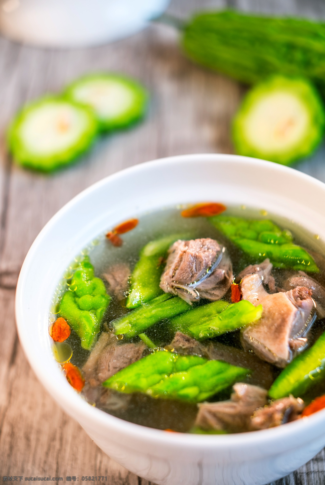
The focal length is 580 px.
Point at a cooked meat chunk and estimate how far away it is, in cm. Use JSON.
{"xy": [226, 356], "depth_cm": 21.0}
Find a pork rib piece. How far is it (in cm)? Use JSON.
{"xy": [276, 319], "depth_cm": 20.9}
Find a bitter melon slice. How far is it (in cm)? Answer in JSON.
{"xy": [50, 133], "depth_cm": 36.2}
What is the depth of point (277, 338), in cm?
20.7
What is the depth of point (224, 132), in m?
0.373
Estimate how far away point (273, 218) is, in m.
0.252
